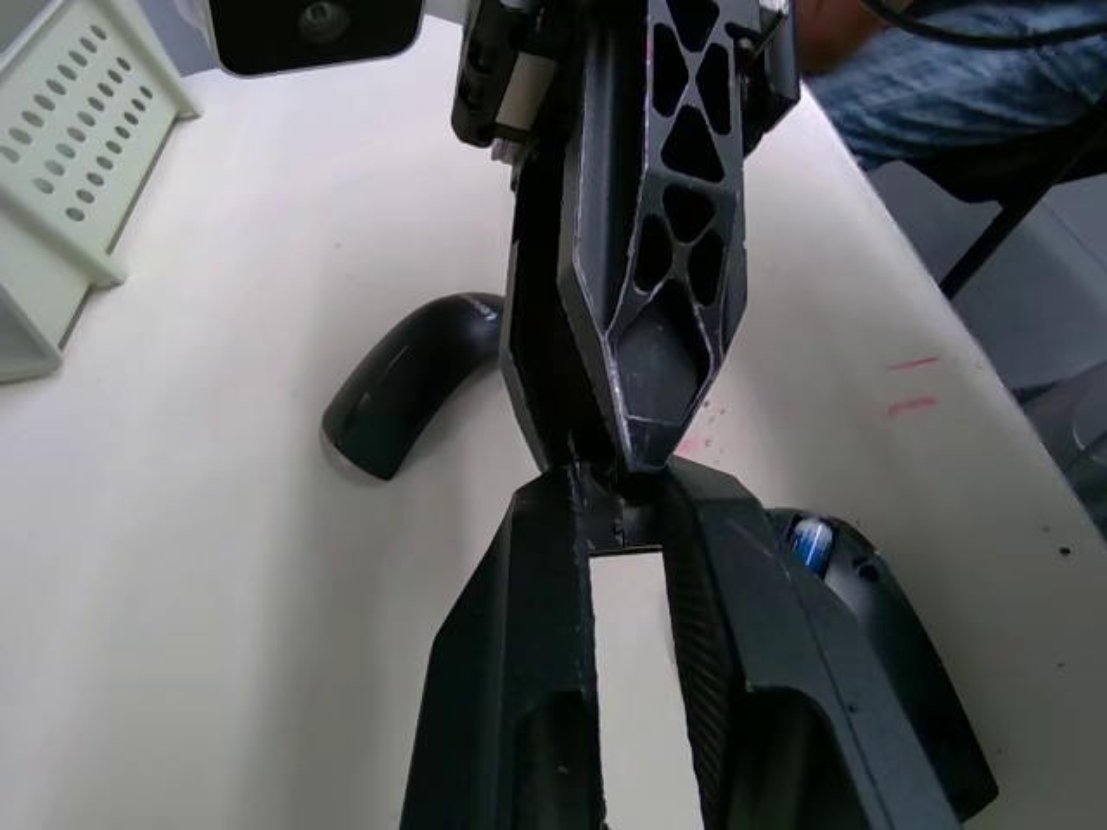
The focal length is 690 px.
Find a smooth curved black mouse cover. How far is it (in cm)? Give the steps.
Pixel: (409, 389)
Opposite edges: (344, 456), (488, 292)
Apparent span = √((488 - 344)² + (456 - 292)²) = 218 px
True span ≈ 9.6 cm
Depth = focal length · true span / apparent span = 690 · 9.6 / 218 = 30.4 cm
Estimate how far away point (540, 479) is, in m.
0.089
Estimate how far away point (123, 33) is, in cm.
46.2
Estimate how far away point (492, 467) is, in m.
0.284
